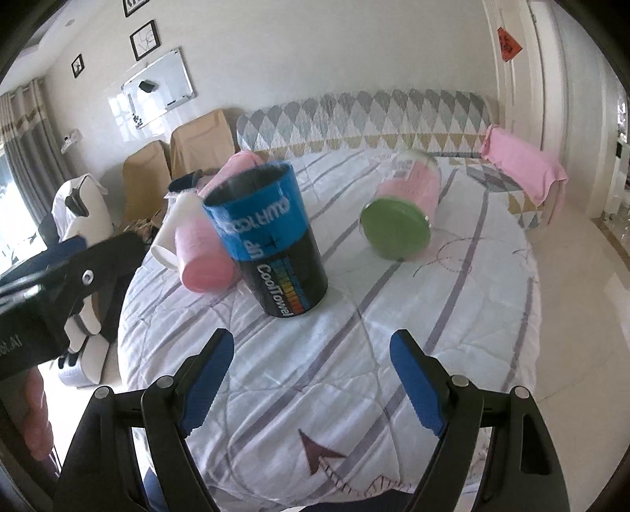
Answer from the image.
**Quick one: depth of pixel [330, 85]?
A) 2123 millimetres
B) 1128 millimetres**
B)

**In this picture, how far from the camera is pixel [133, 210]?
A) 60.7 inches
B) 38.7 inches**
A)

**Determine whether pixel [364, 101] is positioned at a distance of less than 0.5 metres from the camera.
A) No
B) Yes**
A)

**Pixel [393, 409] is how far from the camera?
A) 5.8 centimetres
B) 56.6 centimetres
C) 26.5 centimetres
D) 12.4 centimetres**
D)

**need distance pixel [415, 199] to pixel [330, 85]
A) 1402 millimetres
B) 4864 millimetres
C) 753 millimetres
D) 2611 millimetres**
A)

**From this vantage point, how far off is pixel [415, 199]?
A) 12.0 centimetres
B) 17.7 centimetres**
B)

